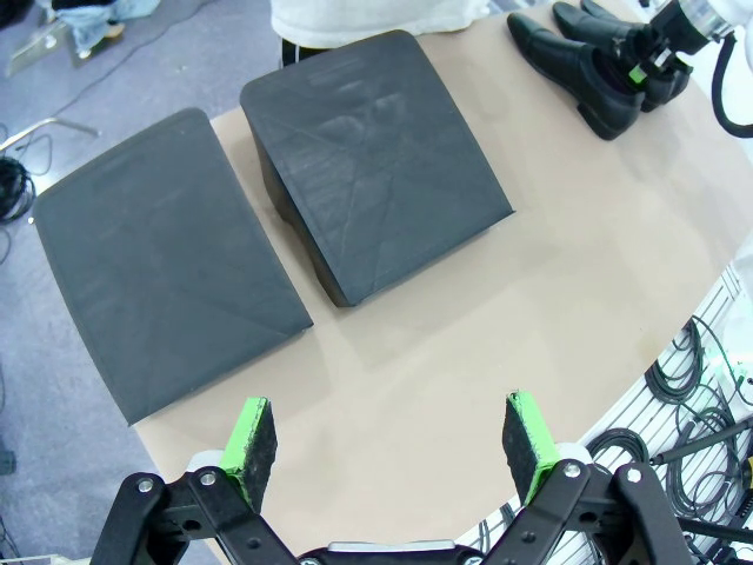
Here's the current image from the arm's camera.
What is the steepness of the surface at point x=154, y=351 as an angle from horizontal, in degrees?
Roughly 13°
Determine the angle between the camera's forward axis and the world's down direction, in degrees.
Roughly 16°
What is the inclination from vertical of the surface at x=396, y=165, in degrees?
Roughly 75°
